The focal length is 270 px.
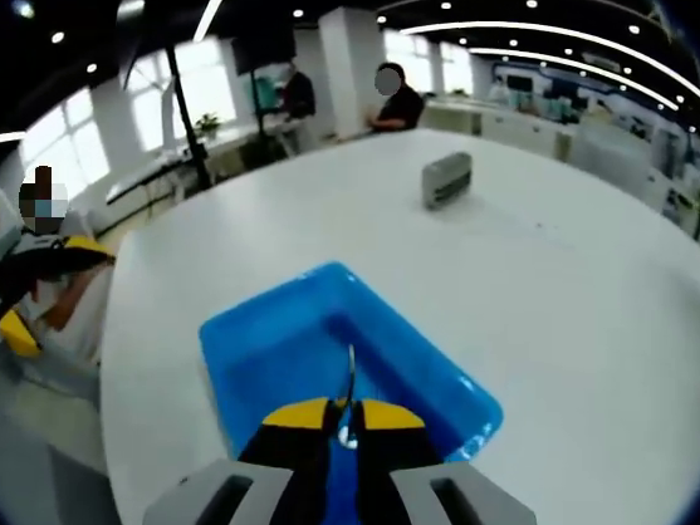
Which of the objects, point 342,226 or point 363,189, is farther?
point 363,189

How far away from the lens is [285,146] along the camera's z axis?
207.4cm

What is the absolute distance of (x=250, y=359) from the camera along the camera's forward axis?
198 mm

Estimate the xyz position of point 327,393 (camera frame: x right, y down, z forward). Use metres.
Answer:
(-0.016, 0.094, 0.174)

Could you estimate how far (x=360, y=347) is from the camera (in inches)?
7.98

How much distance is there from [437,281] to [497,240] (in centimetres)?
12.2

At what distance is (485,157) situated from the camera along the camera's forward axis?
0.617 m

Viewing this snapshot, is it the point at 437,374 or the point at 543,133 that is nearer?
the point at 437,374

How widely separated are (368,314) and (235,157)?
108.28 inches

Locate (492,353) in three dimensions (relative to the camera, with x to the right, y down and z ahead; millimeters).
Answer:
(115, 73, 185)

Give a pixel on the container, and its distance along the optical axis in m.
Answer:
(313, 338), 0.215 m

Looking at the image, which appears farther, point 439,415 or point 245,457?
point 439,415

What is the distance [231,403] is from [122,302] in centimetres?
31.2

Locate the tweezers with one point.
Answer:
(352, 362)

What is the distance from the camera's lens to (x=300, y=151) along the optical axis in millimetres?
2178

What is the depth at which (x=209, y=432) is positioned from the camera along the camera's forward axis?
0.489ft

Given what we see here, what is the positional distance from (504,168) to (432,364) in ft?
1.931

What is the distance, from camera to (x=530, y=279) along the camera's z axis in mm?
245

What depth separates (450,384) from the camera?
12.8cm
